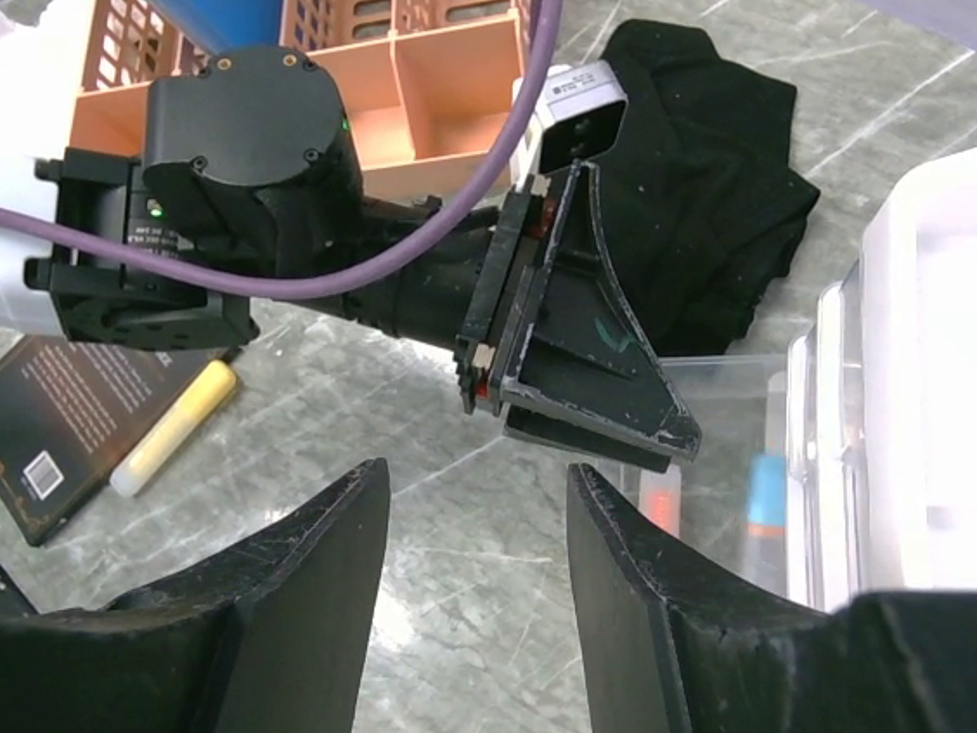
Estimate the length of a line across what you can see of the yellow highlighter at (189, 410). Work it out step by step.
Real size ≈ 12.0 cm
Edges: (117, 489), (230, 367)
Size in pixels = √((230 − 117)² + (489 − 367)²) = 166 px
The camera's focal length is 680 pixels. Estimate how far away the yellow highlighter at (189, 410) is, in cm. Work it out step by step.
Distance from the camera = focal length × real size ÷ size in pixels = 680 × 12.0 ÷ 166 = 49.2 cm
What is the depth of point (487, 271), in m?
0.27
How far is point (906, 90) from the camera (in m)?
0.45
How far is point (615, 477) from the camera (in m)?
0.43
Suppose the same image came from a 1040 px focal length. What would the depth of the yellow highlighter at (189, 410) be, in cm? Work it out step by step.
Distance from the camera = focal length × real size ÷ size in pixels = 1040 × 12.0 ÷ 166 = 75.2 cm
